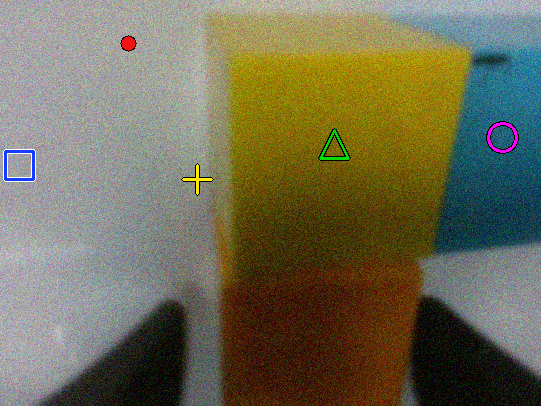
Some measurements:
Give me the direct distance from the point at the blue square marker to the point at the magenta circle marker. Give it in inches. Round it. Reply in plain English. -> Close to 4 inches.
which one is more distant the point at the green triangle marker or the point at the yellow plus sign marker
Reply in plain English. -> Probably the point at the yellow plus sign marker.
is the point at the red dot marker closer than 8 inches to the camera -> Yes.
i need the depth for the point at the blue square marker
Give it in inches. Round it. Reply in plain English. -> Somewhere near 4 inches.
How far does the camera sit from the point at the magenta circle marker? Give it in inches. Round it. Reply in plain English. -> That's 3 inches.
